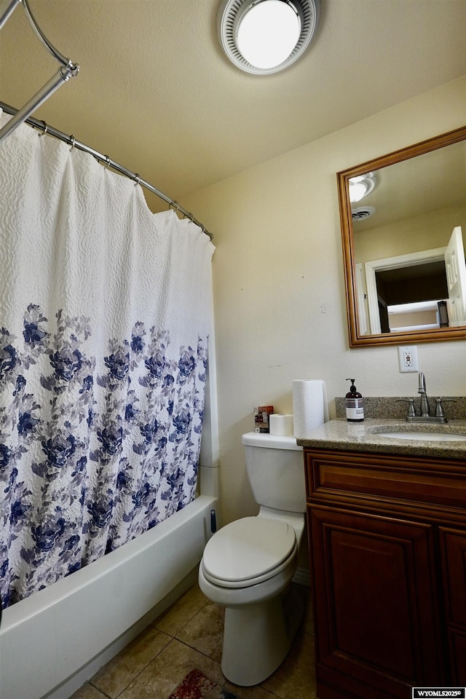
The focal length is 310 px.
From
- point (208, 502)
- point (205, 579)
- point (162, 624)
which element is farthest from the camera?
point (208, 502)

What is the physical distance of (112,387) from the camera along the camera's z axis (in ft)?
4.15

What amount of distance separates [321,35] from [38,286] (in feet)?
4.48

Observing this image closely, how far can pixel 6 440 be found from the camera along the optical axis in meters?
0.93

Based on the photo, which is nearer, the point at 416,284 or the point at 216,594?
the point at 216,594

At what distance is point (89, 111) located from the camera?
4.61ft

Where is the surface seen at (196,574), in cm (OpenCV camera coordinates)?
(-19, 121, 165)

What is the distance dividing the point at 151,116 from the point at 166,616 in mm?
2322

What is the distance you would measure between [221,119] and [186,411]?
147 cm

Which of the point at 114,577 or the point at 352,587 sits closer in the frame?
the point at 352,587

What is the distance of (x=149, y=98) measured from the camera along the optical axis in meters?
1.35

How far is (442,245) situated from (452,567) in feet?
3.97

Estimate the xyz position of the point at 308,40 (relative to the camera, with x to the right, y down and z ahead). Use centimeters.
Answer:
(28, -113, 113)

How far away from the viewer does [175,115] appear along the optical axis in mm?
1441

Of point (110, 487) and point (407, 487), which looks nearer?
point (407, 487)

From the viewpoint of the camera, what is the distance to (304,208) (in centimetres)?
166

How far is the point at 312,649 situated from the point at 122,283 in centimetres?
165

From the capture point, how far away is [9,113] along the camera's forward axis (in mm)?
1012

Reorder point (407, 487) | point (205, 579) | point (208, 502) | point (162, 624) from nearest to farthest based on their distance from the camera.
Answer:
point (407, 487), point (205, 579), point (162, 624), point (208, 502)

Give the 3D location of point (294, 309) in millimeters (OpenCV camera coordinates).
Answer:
(334, -216, 1671)

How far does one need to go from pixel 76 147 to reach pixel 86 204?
0.21 m

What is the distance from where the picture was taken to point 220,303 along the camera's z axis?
1.94 metres

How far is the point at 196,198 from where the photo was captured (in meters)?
2.06
